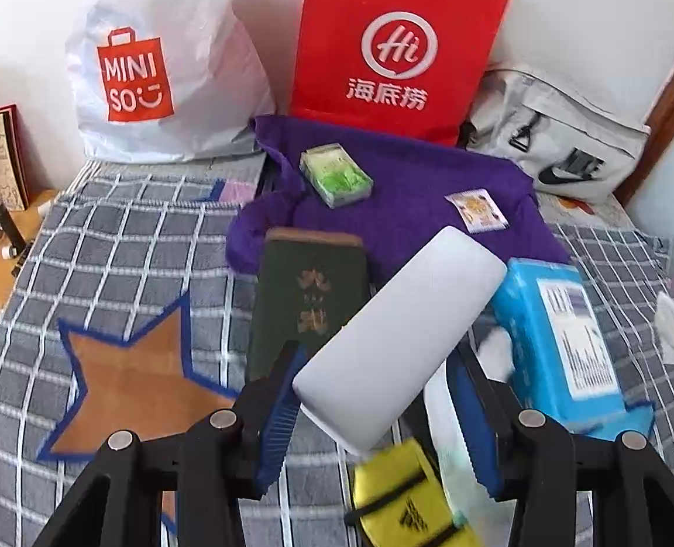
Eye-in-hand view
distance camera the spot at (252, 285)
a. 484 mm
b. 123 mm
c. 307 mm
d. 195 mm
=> c.
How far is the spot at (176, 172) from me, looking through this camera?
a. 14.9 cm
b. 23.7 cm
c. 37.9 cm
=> c.
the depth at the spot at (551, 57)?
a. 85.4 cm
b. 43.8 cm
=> b.
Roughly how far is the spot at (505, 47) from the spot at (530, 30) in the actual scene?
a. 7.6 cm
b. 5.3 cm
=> b.
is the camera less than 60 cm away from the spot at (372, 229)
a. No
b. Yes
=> b.
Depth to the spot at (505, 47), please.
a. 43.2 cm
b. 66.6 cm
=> a.
